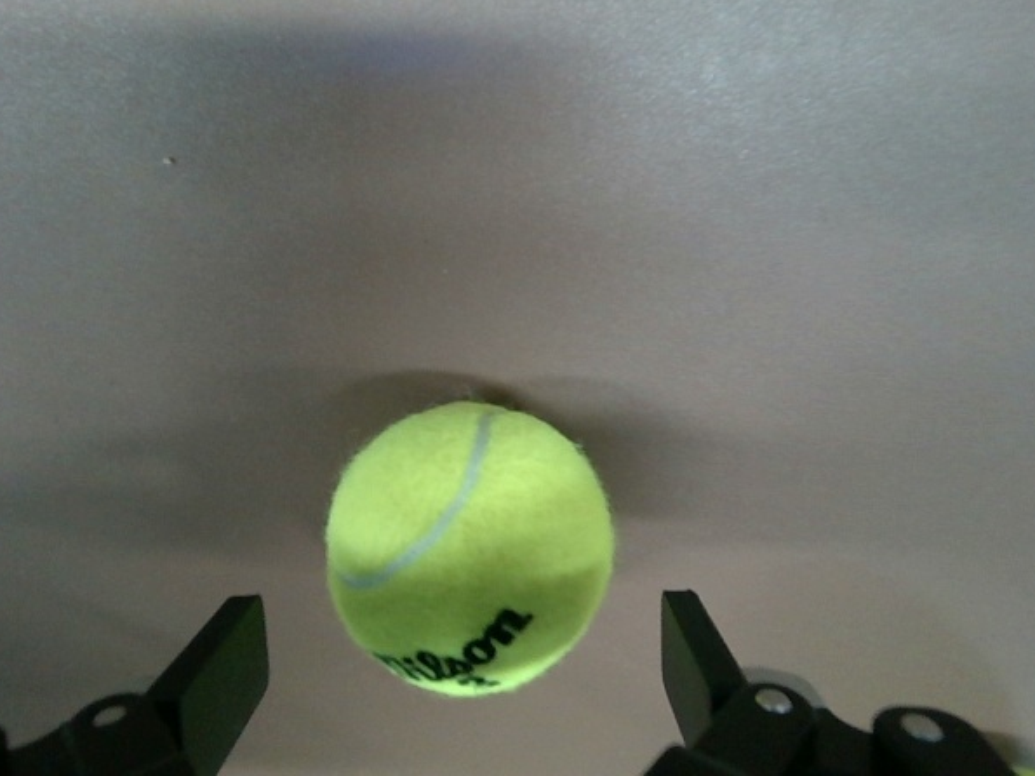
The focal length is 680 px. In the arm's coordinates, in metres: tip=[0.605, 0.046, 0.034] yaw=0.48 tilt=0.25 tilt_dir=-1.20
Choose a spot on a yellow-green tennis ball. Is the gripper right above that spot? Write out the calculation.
Yellow-green tennis ball: pixel (472, 524)
Where the gripper would land: (464, 606)
Offset right in the picture ≈ 0.004 m
Offset up in the picture ≈ 0.032 m
Picture right, in the arm's axes = (cos(yaw), sin(yaw)) = (cos(0.48), sin(0.48)) = (0.887, 0.462)
Picture up, in the arm's axes = (-sin(yaw), cos(yaw)) = (-0.462, 0.887)
Move = offset right × picture right + offset up × picture up = 0.004 × (0.887, 0.462) + 0.032 × (-0.462, 0.887) = (-0.011, 0.030) m
New position = tip + move = (0.605, 0.046) + (-0.011, 0.030) = (0.594, 0.076) m
Distance to move = √((-0.011)² + 0.030²) = 0.032 m
Lined up (within 0.02 m)? 0.032 ≥ 0.02, so no
